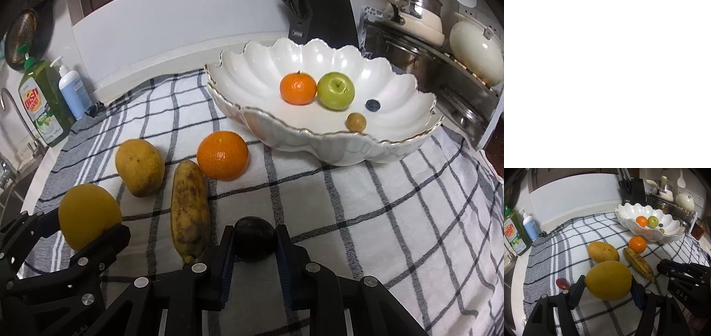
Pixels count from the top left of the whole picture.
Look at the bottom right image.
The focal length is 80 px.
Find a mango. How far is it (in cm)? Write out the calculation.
Position in the image: (603, 251)
Edges: (587, 253), (616, 250)
Apparent size = √((616 − 587)² + (253 − 250)²) = 29 px
Physical size ≈ 6.3 cm
Depth = focal length × physical size / apparent size = 80 × 6.3 / 29 = 17.4 cm
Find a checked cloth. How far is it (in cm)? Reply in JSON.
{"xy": [566, 250], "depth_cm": 21.5}
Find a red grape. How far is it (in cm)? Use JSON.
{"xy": [562, 284], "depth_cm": 13.5}
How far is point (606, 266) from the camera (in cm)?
9.4
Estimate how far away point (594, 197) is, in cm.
35.8
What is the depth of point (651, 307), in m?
0.048
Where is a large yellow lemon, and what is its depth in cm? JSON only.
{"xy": [608, 280], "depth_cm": 8.3}
